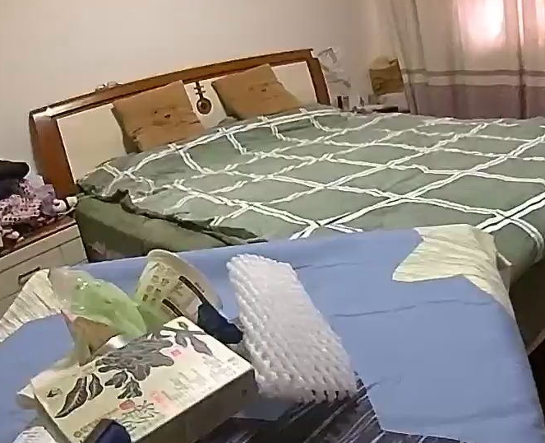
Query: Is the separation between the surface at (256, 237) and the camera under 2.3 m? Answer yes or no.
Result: yes
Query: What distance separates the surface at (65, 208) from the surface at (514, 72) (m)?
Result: Straight line: 2.84 m.
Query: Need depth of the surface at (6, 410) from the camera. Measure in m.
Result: 0.43 m or so.
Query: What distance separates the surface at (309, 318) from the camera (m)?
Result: Maybe 0.40 m.
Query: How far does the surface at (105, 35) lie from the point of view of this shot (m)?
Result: 2.64 m.
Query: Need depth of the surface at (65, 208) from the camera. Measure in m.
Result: Approximately 2.36 m.
